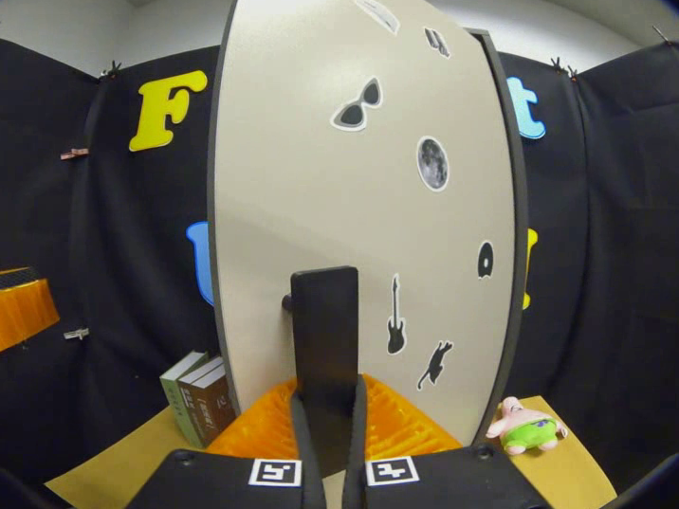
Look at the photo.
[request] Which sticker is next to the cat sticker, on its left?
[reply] The guitar sticker is just to the left of the cat sticker.
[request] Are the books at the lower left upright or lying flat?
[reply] The books are standing upright.
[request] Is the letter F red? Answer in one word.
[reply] No
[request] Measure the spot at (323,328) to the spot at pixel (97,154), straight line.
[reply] 108.4 cm.
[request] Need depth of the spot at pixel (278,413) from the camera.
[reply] 10.2 cm.
